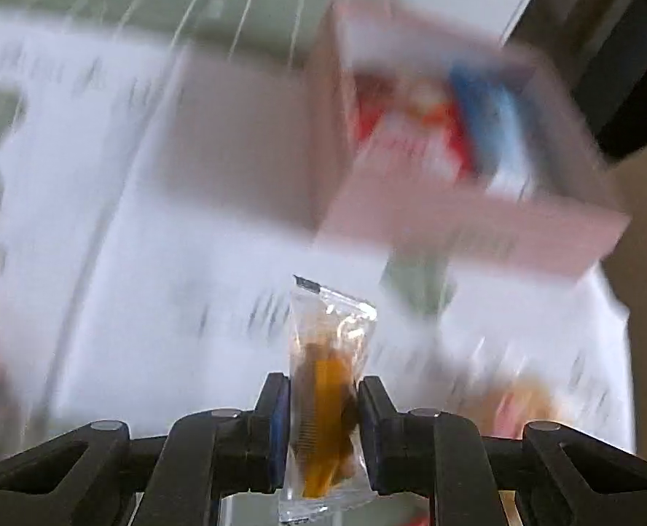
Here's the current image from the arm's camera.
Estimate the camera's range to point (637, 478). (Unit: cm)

About 7.2 cm

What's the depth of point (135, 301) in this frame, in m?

About 0.260 m

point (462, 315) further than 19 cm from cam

Yes

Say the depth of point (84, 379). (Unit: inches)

About 9.0 in

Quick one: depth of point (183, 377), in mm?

About 245 mm

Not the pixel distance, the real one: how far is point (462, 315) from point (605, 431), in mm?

About 122 mm

